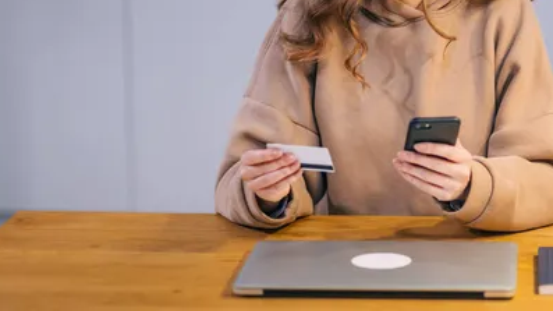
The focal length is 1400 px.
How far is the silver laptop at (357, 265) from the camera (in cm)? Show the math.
Edge pixels: (241, 267), (518, 268)
Physical size ~ 38.8 cm
Size in pixels = sqrt((518 - 241)**2 + (268 - 267)**2) = 277 px
Depth = focal length * physical size / size in pixels = 1400 * 38.8 / 277 = 196.1 cm
